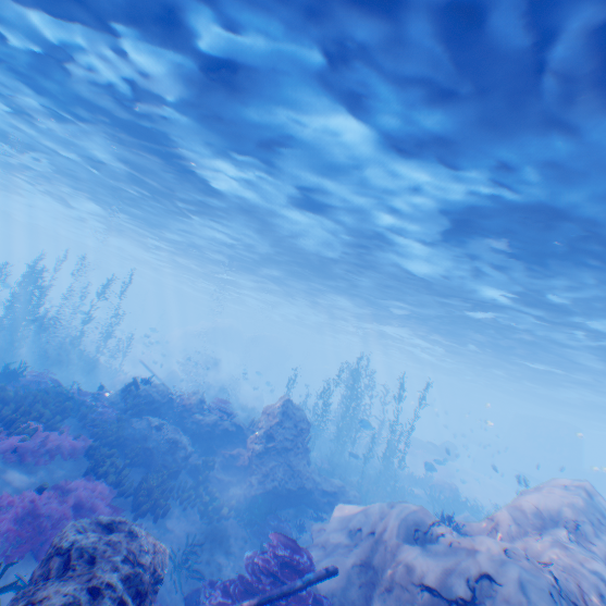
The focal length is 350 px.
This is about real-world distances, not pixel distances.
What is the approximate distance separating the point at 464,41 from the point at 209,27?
5610mm

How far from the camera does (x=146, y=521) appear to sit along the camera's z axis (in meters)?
10.1

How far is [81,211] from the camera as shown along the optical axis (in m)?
30.6

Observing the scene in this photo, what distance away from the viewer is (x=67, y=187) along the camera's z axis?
2465cm

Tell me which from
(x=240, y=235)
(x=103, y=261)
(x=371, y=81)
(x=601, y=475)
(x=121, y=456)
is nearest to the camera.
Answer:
(x=371, y=81)

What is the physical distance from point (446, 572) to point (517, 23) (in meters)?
9.86

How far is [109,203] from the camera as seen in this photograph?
2519 centimetres

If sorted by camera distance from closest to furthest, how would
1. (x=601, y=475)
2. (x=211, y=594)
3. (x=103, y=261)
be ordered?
(x=211, y=594), (x=601, y=475), (x=103, y=261)

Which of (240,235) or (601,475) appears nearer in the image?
(240,235)

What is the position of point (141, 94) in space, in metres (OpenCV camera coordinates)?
(-5.36, -6.93, 11.29)

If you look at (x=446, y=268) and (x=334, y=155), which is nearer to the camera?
(x=334, y=155)

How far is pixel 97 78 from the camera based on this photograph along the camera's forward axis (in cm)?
1125

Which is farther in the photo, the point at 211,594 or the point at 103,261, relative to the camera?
the point at 103,261

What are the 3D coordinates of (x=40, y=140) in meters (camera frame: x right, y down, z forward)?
(-14.01, -8.65, 17.88)

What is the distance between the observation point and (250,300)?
160ft

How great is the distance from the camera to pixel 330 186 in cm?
1310

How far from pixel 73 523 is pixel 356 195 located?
12208 millimetres

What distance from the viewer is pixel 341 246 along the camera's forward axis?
18.4 metres

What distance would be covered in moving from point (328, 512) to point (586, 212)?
13791 millimetres

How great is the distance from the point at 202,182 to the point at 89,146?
19.7 feet

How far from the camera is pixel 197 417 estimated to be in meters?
15.0

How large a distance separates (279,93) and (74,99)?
910 centimetres

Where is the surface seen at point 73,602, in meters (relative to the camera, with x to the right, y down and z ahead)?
(-2.64, 3.43, 3.85)
